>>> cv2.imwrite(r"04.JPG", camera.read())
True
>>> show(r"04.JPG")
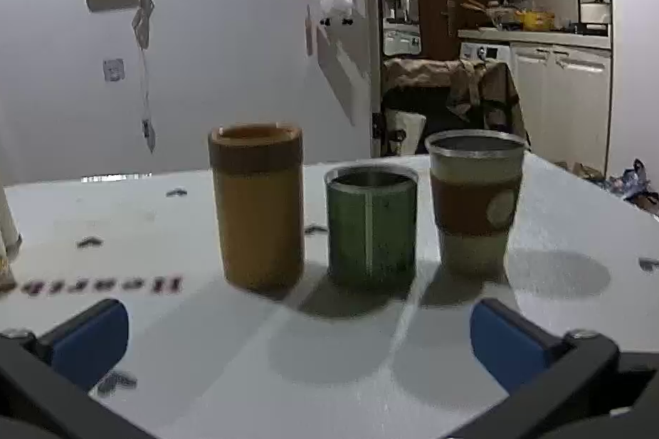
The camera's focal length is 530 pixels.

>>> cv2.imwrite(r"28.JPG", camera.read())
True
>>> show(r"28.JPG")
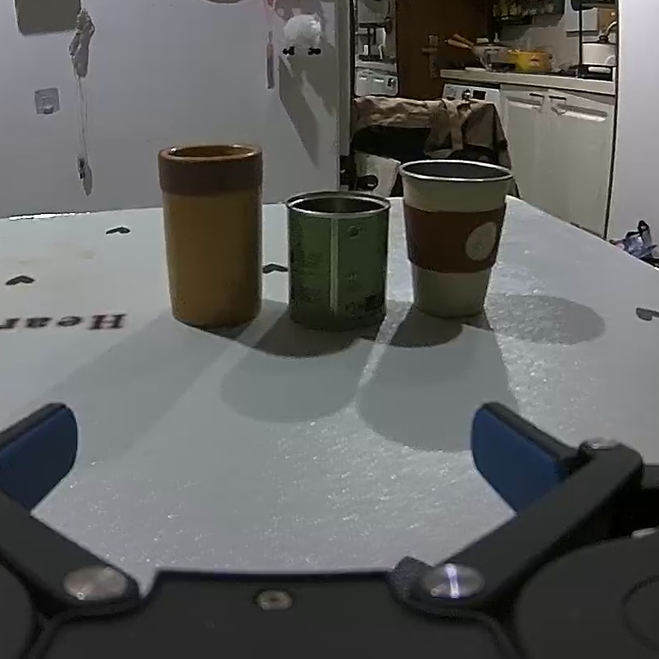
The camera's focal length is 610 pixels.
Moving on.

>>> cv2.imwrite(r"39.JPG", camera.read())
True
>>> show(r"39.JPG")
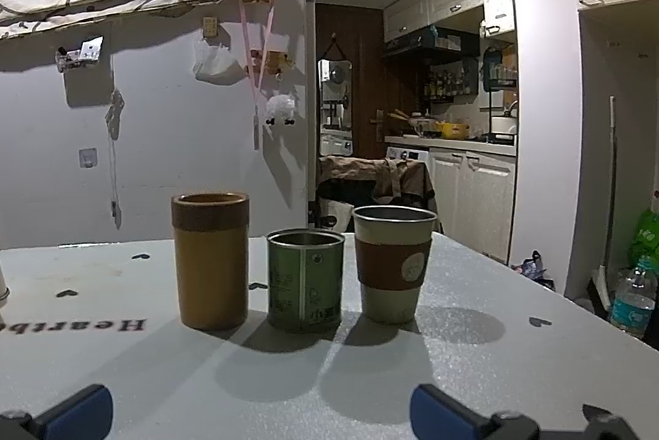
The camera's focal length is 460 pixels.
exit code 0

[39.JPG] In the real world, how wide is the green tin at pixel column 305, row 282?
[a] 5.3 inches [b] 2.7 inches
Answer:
[b]
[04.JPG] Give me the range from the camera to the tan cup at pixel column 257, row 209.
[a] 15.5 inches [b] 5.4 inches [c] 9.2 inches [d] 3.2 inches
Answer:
[a]
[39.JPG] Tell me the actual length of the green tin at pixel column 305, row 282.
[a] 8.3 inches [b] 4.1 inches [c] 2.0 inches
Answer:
[b]
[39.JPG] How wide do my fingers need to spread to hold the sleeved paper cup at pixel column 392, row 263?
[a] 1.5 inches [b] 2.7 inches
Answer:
[b]
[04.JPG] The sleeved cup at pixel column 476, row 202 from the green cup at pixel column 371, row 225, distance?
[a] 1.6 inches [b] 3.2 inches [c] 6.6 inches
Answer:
[b]
